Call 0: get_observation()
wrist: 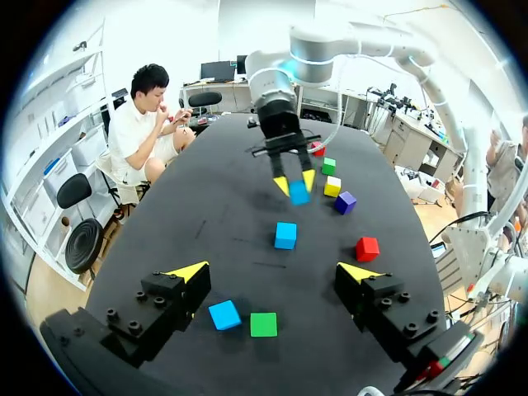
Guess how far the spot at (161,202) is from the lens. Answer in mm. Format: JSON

{"answer_mm": 322}

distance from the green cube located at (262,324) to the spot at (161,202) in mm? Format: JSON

{"answer_mm": 309}

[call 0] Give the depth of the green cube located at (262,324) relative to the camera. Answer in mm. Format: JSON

{"answer_mm": 163}

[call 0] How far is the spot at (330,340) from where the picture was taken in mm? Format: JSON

{"answer_mm": 168}

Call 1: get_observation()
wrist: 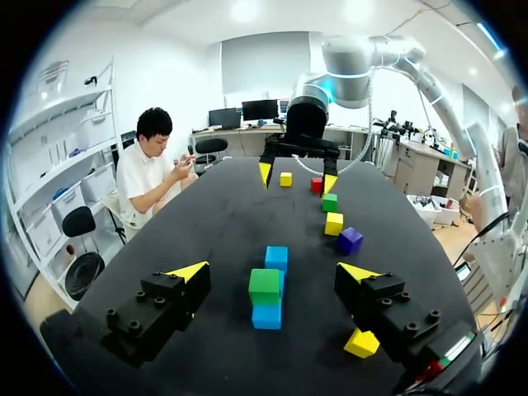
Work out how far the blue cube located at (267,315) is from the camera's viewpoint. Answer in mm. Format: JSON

{"answer_mm": 154}

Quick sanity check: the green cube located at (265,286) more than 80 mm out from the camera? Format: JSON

{"answer": true}

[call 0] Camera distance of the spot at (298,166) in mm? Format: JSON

{"answer_mm": 440}

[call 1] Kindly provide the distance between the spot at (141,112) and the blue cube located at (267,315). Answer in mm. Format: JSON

{"answer_mm": 2381}

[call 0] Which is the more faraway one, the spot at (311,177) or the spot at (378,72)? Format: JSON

{"answer": "spot at (378,72)"}

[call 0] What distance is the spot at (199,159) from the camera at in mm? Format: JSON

{"answer_mm": 444}

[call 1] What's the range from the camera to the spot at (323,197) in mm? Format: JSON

{"answer_mm": 259}

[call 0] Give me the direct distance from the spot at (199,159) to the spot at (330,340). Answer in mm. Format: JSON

{"answer_mm": 497}

